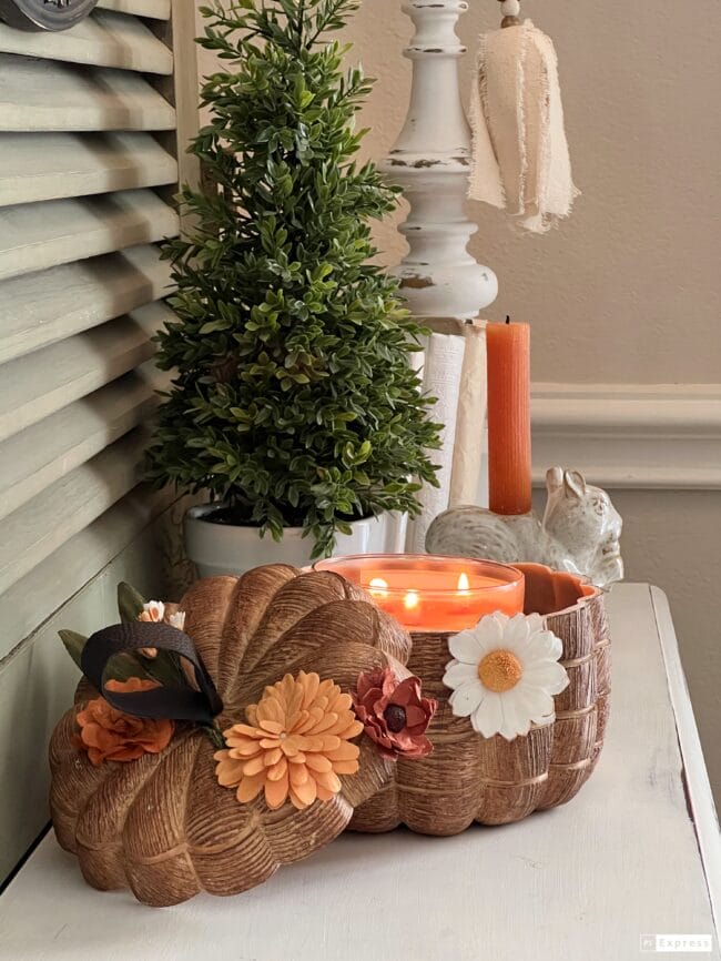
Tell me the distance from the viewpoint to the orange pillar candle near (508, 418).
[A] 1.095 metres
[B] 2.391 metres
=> A
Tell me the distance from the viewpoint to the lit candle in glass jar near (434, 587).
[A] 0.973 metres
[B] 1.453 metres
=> A
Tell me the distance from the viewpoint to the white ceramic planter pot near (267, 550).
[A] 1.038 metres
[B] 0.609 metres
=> A
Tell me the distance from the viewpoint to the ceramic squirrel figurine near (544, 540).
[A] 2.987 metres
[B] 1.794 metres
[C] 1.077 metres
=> C
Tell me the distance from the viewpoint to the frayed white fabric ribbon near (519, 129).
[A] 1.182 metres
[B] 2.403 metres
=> A
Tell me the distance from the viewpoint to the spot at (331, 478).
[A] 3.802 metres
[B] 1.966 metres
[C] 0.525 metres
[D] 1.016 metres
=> D
